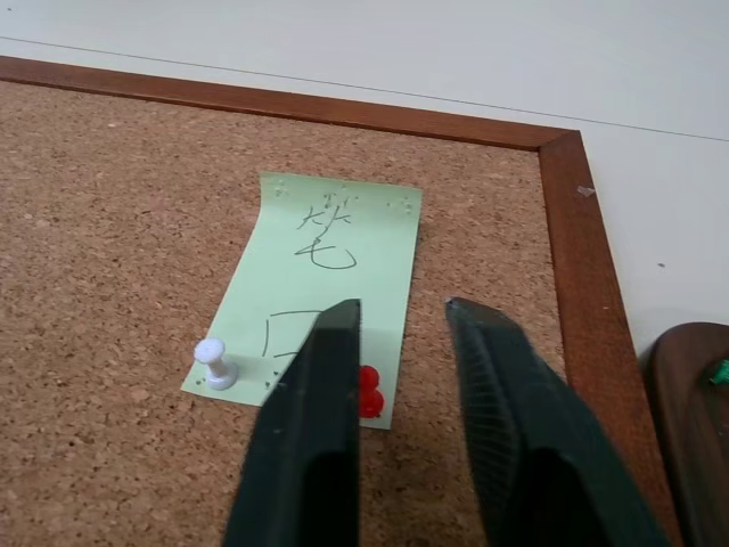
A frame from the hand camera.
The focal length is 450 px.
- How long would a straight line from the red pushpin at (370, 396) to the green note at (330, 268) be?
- Roughly 0.043 m.
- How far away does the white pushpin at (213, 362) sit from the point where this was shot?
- About 0.100 m from the camera.
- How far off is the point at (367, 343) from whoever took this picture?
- The depth is 0.117 m.
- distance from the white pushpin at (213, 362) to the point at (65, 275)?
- My estimate is 0.062 m.
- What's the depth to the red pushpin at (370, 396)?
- That's 0.103 m.
